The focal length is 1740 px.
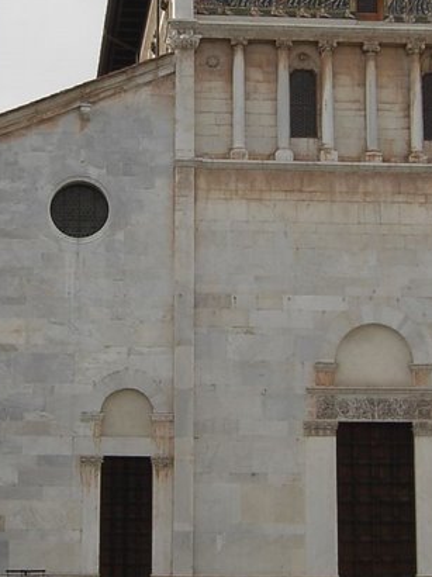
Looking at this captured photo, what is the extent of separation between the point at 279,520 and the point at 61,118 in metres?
8.18

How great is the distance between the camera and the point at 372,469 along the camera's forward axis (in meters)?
31.4

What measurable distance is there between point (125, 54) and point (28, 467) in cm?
1904

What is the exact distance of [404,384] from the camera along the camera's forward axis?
31.4 metres

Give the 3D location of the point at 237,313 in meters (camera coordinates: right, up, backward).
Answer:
(0.38, -0.44, -31.23)

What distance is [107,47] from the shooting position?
46.5 m

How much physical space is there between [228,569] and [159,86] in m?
8.78

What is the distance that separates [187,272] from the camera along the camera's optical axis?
3110 cm

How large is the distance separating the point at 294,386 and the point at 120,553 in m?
4.25

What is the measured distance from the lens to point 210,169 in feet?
104

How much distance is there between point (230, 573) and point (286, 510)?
1489 mm

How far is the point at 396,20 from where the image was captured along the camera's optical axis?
32.3 metres

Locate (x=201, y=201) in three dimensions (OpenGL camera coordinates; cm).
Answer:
(-26, 157, -3148)

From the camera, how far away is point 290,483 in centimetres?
3095

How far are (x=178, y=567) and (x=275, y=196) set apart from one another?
684 cm

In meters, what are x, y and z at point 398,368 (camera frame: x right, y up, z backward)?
(3.30, -1.43, -31.55)

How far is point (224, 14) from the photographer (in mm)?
31941

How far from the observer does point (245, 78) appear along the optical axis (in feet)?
105
